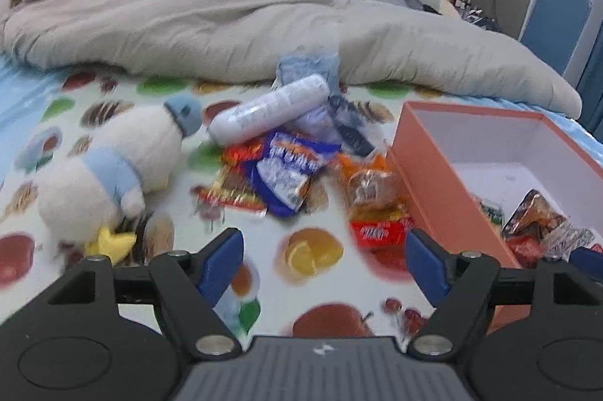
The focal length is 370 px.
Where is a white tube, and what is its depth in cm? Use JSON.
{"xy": [239, 123], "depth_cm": 54.8}
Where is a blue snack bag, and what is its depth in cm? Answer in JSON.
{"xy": [280, 177], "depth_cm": 48.5}
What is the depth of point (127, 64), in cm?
67.0
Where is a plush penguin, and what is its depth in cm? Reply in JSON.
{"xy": [88, 192], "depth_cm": 32.2}
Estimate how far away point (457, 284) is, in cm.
8.4
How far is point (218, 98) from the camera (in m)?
0.696
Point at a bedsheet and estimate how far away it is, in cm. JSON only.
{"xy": [359, 292], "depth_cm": 39.0}
